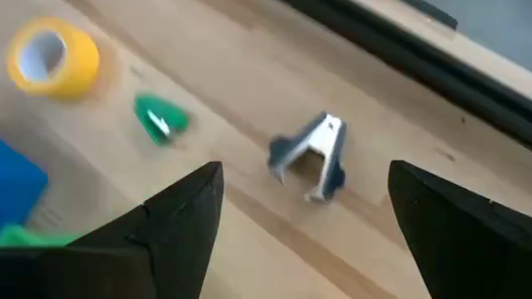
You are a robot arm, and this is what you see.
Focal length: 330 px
Input: Horizontal centring check: should the yellow tape roll seen at (52, 59) move left or right, with the camera held still?
Output: right
Input: Using the wrist camera's axes, express the position of the small metal staple remover seen at (326, 135) relative to the yellow tape roll seen at (52, 59) as left/right, up/down and forward/back distances. [cm]
Output: right 21.1, then down 5.9, then back 4.7
